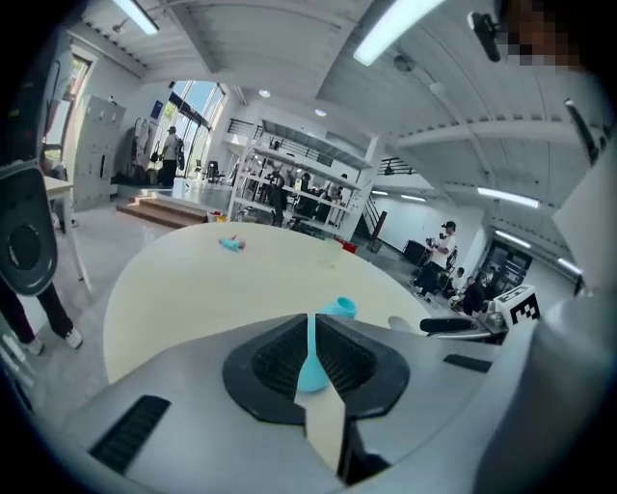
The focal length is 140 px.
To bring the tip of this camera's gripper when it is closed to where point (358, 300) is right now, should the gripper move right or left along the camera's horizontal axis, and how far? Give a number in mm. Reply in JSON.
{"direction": "right", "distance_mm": 133}

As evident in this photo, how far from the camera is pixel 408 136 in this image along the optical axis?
6.905ft

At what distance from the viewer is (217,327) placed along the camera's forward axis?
0.624 ft

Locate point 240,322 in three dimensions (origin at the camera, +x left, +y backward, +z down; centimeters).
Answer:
(12.2, -21.8, 13.4)

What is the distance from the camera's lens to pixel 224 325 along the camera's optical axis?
19.9 centimetres

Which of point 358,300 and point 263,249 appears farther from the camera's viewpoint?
point 263,249

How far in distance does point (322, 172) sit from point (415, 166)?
248.7 cm

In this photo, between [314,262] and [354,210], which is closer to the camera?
[314,262]

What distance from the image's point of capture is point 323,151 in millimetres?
2285

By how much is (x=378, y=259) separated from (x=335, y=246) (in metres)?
3.44

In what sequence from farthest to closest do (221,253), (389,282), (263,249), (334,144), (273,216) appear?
(334,144)
(273,216)
(389,282)
(263,249)
(221,253)

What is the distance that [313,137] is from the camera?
1.80m

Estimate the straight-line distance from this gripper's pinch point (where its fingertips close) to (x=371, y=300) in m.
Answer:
0.40

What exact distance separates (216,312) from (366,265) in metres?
0.73

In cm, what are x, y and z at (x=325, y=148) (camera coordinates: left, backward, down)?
(-21.7, -206.7, -154.9)

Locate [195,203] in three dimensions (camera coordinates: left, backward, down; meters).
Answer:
(2.195, -2.256, -0.790)

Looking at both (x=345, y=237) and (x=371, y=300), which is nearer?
(x=371, y=300)

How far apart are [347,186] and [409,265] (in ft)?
10.31

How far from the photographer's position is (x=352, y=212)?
2458 mm

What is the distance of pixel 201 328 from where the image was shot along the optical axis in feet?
0.58

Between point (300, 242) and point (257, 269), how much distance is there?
14.77 inches

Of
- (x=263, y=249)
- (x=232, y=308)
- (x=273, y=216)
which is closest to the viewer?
(x=232, y=308)

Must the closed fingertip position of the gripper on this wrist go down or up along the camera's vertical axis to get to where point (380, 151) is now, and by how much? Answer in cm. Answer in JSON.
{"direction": "up", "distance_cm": 185.5}

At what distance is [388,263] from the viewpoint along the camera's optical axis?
3.67 m

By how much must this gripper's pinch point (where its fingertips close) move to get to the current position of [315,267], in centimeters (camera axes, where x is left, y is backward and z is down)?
(-0.7, -42.2, 3.1)

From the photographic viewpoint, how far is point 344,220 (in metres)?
2.69

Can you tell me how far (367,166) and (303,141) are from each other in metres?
1.14
